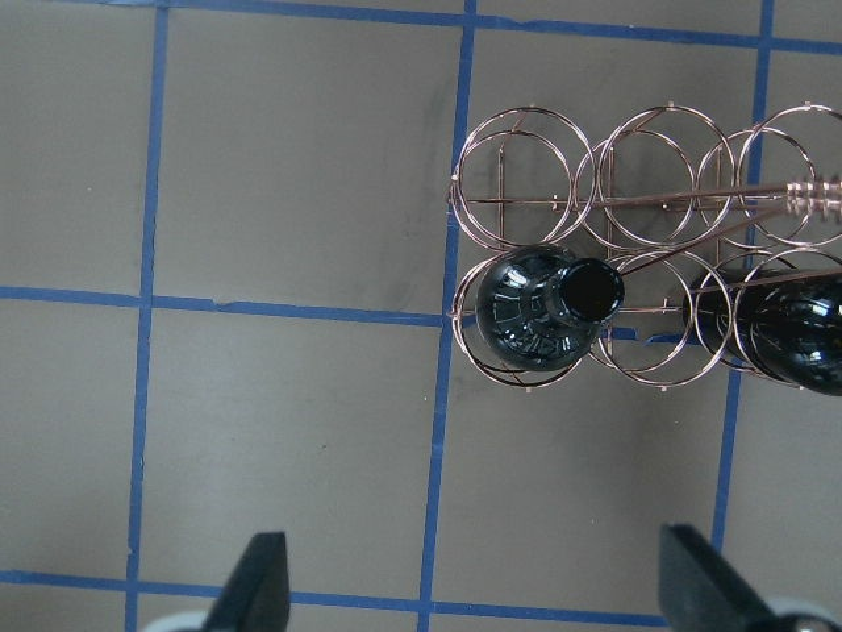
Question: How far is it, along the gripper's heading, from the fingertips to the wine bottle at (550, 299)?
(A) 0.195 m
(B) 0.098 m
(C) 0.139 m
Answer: B

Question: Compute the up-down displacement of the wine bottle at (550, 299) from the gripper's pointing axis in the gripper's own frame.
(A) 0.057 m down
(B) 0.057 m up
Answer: B

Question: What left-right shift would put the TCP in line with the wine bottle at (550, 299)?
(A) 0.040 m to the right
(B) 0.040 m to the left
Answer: A

